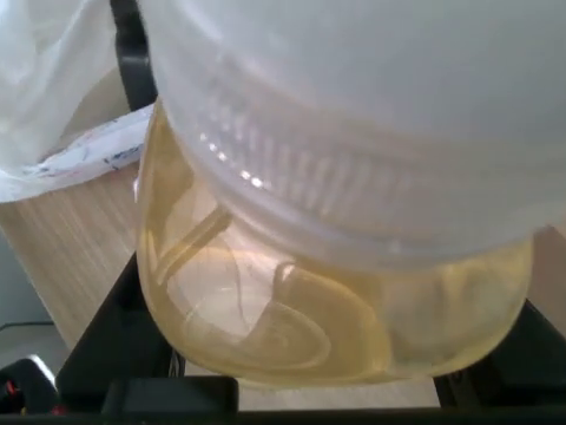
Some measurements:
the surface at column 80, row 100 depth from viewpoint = 0.356 m
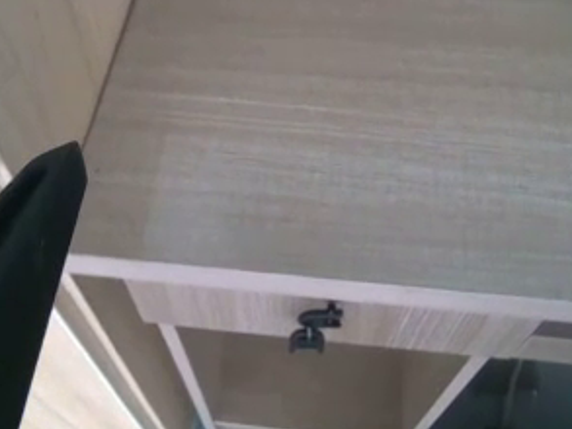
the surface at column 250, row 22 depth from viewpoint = 0.485 m
